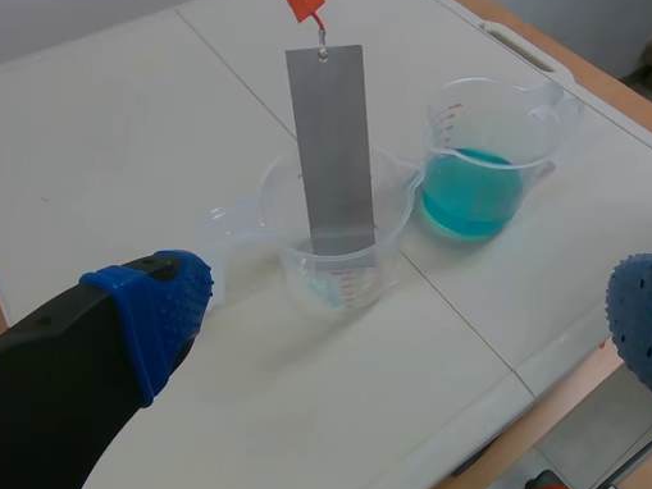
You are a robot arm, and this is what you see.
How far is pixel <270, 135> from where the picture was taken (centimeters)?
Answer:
46.9 cm
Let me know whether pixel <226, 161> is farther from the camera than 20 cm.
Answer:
yes
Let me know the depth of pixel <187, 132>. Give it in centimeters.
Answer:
47.3 cm
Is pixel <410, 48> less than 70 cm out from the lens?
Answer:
yes
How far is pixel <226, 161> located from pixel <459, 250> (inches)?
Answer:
8.5 in
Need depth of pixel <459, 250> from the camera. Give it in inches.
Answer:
15.3 in
